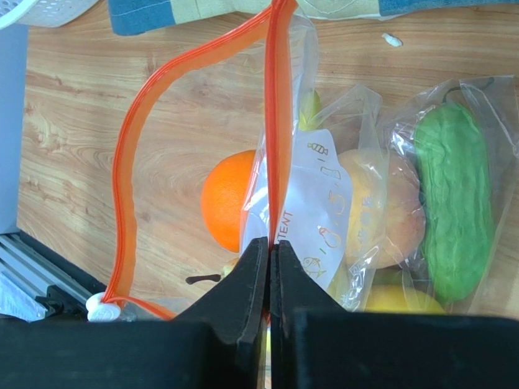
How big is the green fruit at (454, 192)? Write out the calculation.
Real size ≈ 12.1 cm
Edge pixels: (448, 103), (462, 298)
Size in pixels = √((462 − 448)² + (298 − 103)²) = 196 px
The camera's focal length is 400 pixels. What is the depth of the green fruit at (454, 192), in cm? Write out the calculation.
Distance from the camera = focal length × real size / size in pixels = 400 × 12.1 / 196 = 24.7 cm
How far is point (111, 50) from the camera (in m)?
0.508
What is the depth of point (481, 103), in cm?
26.4
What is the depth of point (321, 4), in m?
0.261
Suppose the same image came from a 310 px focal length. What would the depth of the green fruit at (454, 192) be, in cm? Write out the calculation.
Distance from the camera = focal length × real size / size in pixels = 310 × 12.1 / 196 = 19.1 cm
